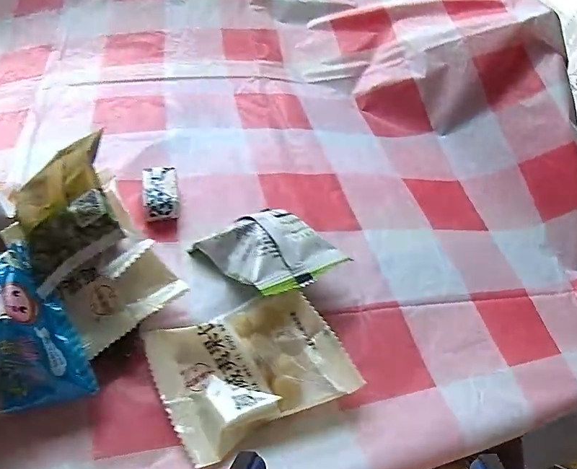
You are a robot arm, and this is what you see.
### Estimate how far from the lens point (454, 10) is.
38.2 centimeters from the camera.

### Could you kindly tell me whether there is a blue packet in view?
Yes, there is a blue packet at the left edge.

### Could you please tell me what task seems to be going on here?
A gripper seems to be picking up or sorting small packets on a table.

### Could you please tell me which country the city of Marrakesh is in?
Morocco

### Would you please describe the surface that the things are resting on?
A red and white checked tablecloth

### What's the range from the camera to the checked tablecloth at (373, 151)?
It's 35.1 centimeters away.

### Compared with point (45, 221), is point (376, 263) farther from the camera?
yes

